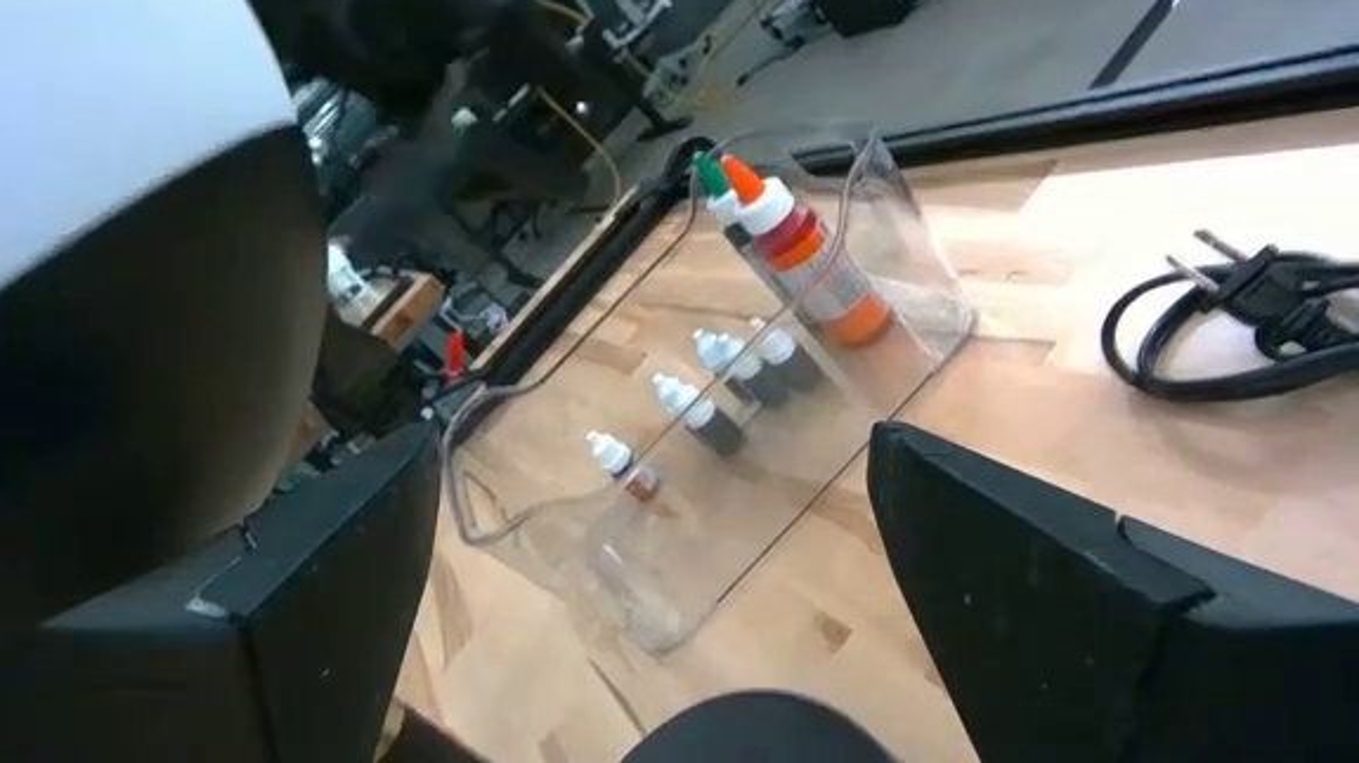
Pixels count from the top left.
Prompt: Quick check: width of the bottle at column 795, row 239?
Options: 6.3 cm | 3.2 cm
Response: 3.2 cm

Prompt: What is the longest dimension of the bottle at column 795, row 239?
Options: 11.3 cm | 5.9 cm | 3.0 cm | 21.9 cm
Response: 11.3 cm

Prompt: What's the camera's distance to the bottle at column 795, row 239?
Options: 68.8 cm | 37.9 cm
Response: 37.9 cm

